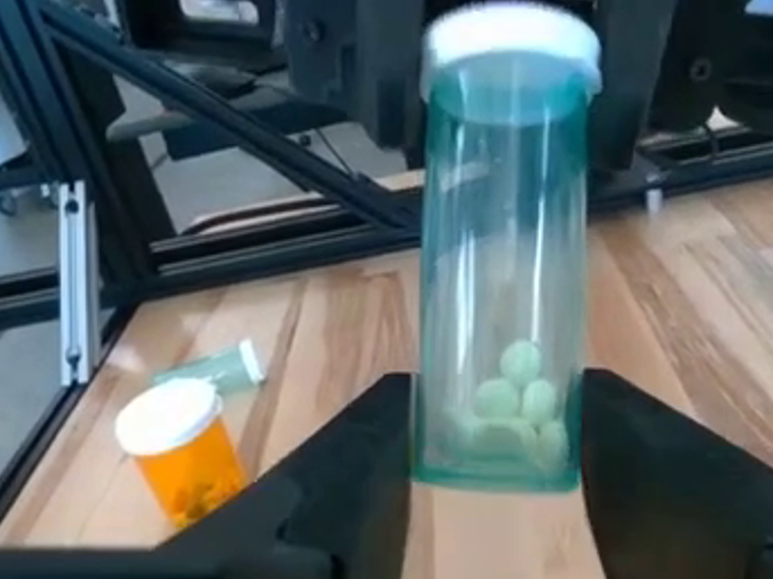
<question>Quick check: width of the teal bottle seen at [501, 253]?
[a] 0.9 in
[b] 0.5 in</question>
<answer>a</answer>
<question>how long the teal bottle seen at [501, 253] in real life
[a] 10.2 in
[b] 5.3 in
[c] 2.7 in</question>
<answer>c</answer>
